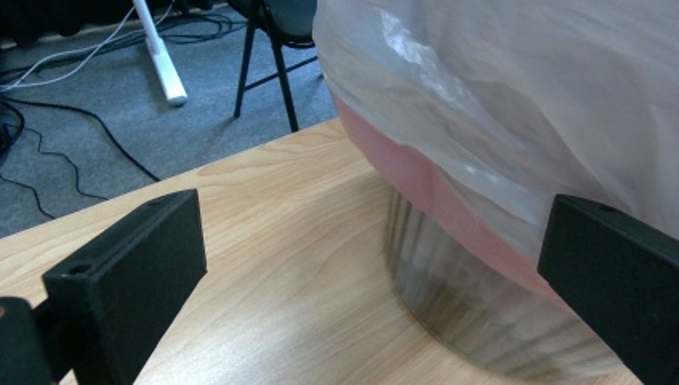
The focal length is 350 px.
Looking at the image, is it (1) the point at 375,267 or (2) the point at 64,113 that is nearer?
(1) the point at 375,267

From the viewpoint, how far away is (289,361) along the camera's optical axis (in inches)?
7.88

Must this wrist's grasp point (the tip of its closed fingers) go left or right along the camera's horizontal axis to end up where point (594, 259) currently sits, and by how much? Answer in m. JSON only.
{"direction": "right", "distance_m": 0.046}

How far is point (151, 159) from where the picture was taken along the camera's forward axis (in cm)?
112.5

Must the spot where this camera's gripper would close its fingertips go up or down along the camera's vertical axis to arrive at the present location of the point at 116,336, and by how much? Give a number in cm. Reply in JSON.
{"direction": "down", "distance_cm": 1.7}

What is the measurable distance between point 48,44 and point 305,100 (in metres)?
1.19

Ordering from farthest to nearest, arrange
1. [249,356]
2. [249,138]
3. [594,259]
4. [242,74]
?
1. [249,138]
2. [242,74]
3. [249,356]
4. [594,259]

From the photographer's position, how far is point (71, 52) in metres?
1.48

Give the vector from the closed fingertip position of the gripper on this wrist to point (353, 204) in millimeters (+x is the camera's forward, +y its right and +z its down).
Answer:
(160, 1, 2)

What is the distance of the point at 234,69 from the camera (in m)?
1.46

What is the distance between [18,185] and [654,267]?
1.42m

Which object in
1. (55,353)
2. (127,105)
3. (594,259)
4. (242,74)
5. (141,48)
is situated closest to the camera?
(55,353)

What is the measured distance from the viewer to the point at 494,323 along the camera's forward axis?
217 millimetres

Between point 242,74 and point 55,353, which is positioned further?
point 242,74

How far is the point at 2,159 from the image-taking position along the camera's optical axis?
1.10 meters

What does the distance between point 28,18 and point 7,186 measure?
2.823 feet

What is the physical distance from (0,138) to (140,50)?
25.46 inches

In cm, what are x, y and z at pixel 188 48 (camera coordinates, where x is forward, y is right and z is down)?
(154.8, -67.8, -64.4)

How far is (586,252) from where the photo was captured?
7.8 centimetres

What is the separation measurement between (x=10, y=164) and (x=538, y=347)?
4.818 ft

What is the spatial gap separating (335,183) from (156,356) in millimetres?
169

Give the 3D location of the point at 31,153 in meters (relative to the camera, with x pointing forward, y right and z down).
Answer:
(1.123, -1.004, -0.130)

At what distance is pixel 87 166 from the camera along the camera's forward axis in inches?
43.30

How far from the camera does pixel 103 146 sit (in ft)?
3.79

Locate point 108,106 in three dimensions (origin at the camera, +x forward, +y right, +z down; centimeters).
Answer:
(128.5, -86.2, -32.1)

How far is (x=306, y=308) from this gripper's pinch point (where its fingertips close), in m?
0.13
